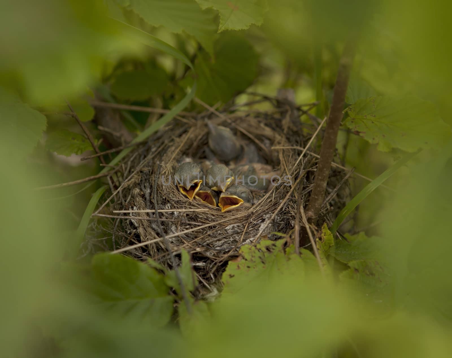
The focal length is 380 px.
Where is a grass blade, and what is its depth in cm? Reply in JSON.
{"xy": [369, 190], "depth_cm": 23.3}
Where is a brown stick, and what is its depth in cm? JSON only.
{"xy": [330, 132], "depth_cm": 18.7}
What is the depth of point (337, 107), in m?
0.177
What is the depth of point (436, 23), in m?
0.127
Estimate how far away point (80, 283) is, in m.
0.179
